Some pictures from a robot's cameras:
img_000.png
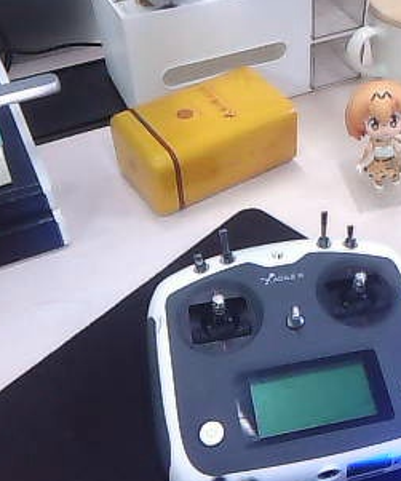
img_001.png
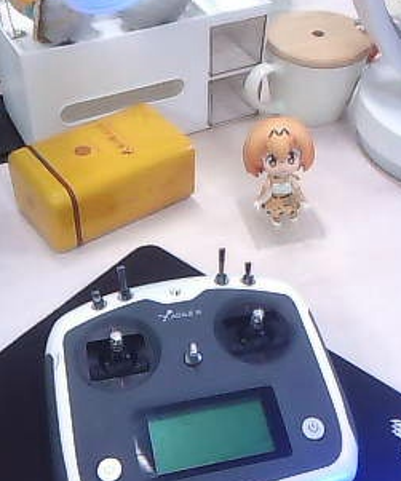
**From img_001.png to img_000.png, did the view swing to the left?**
Yes.

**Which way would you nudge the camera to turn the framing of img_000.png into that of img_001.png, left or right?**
Right.

